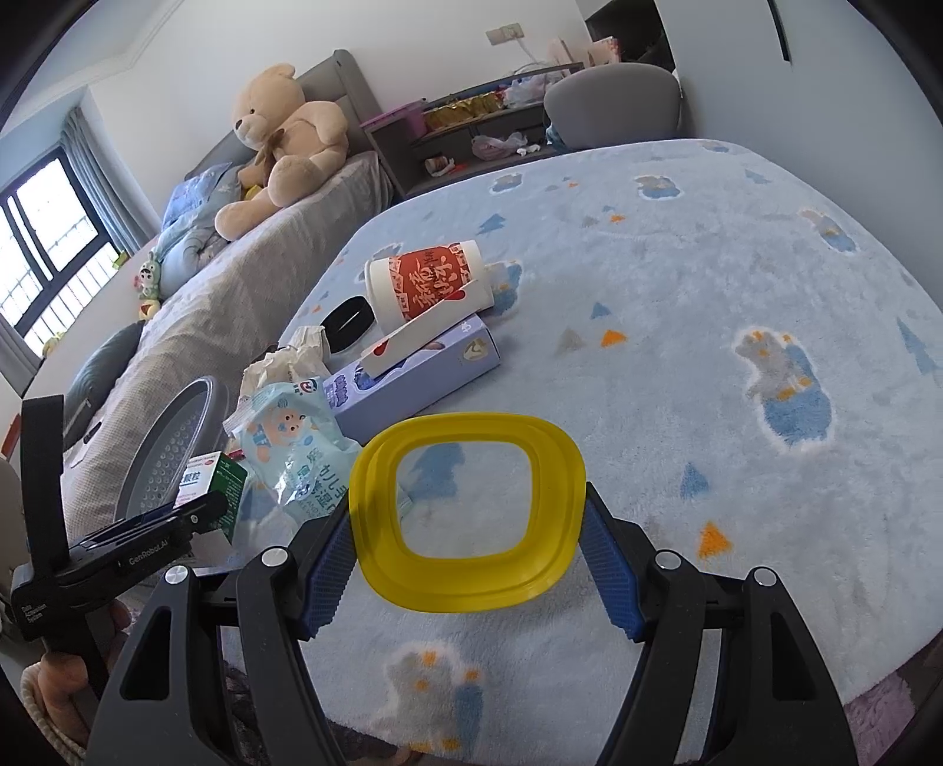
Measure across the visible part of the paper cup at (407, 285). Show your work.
True size ≈ 8.1 cm
Endpoints: (369, 301), (480, 256)
Size in the image = sqrt((480 - 369)^2 + (301 - 256)^2) = 120 px
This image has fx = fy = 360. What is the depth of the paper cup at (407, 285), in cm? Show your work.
Depth = focal length * true size / size in the image = 360 * 8.1 / 120 = 24.3 cm
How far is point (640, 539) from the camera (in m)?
0.079
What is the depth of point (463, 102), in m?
1.284
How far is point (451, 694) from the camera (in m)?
0.112
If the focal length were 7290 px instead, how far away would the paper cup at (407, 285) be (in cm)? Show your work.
Depth = focal length * true size / size in the image = 7290 * 8.1 / 120 = 492.1 cm
